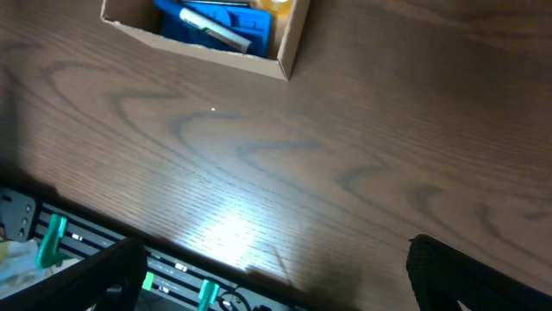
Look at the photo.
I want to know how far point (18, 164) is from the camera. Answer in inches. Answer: roughly 16.3 inches
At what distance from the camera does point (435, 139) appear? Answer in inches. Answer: roughly 13.5 inches
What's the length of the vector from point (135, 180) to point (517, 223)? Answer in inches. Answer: roughly 19.6 inches
